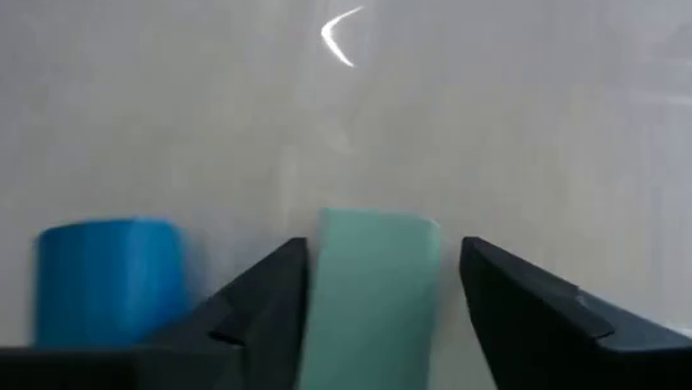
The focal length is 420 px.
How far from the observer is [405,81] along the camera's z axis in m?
0.124

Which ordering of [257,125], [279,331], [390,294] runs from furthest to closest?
[257,125] → [390,294] → [279,331]

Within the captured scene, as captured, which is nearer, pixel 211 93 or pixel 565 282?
pixel 565 282

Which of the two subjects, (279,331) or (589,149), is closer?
(279,331)

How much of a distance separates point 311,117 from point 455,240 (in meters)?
0.052

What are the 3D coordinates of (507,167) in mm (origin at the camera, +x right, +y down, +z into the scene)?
(46, -8, 117)

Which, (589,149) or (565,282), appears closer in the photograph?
(565,282)

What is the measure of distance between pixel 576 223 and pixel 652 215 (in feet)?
0.074

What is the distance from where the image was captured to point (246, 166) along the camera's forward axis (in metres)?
0.115

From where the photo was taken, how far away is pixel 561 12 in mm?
133

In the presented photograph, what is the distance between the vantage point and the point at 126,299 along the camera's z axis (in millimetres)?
85

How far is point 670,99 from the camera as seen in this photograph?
0.125m

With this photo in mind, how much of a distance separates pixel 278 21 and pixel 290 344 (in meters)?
0.095

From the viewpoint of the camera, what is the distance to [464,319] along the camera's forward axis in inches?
4.08

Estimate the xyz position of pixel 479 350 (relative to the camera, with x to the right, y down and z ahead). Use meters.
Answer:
(0.033, 0.038, 0.102)

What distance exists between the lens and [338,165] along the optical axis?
0.116m

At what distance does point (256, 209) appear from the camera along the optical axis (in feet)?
0.367

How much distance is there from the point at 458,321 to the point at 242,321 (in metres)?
0.059

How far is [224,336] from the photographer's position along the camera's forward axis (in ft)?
0.199

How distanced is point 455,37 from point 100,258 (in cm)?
11.3

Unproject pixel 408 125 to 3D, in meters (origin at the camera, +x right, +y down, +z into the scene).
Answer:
(0.018, -0.020, 0.120)

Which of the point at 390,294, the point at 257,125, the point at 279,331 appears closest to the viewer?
the point at 279,331

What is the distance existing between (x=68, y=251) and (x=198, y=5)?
83mm
